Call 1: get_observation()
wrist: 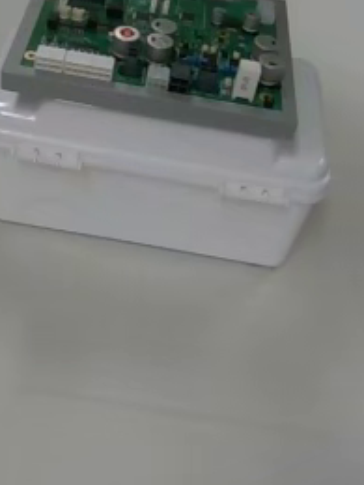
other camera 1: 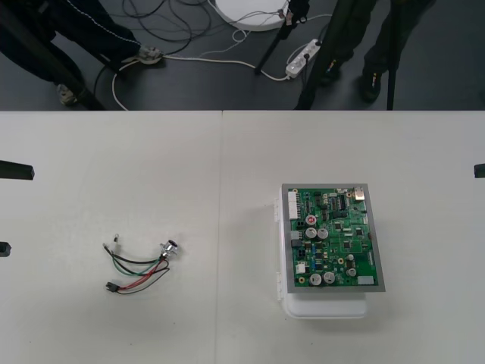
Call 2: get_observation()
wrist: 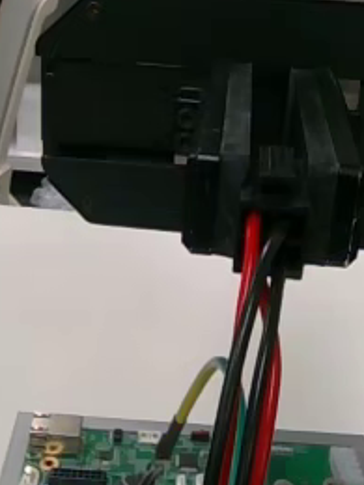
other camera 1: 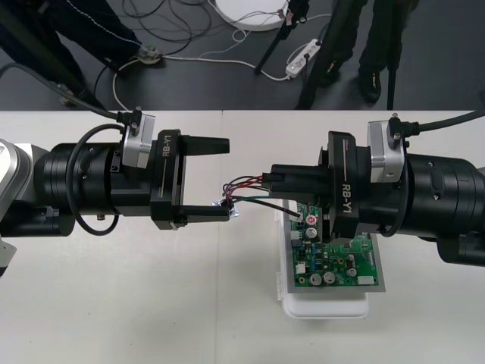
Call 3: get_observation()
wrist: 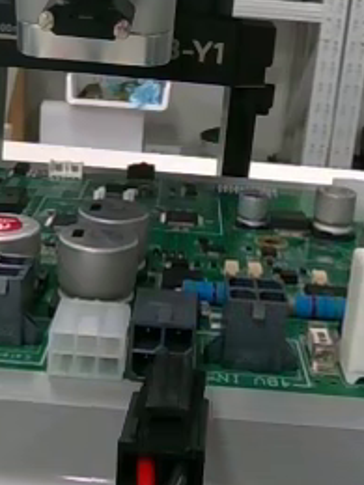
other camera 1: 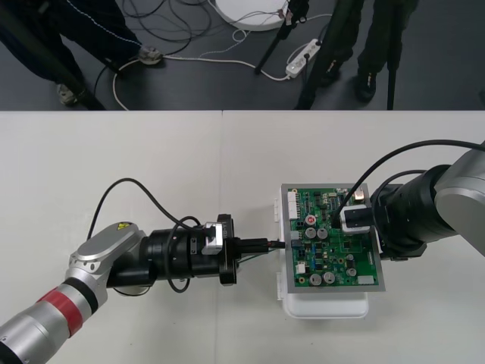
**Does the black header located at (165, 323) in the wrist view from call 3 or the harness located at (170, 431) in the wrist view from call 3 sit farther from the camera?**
The black header.

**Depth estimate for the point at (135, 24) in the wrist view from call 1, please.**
Around 523 mm.

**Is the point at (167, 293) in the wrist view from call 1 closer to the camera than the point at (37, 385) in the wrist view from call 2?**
Yes.

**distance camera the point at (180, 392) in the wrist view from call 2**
Around 677 mm.

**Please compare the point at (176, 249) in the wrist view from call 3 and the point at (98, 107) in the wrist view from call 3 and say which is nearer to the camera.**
The point at (176, 249) in the wrist view from call 3.

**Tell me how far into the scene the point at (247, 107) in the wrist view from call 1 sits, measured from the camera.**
Around 478 mm.

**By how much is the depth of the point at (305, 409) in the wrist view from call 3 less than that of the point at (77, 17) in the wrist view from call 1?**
376 mm.

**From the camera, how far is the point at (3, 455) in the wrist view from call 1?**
Around 456 mm.

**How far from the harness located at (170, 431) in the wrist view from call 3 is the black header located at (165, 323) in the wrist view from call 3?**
Around 32 mm.

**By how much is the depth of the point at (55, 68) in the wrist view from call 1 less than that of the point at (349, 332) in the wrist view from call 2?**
326 mm.

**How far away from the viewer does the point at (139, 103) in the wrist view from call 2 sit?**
Around 189 mm.

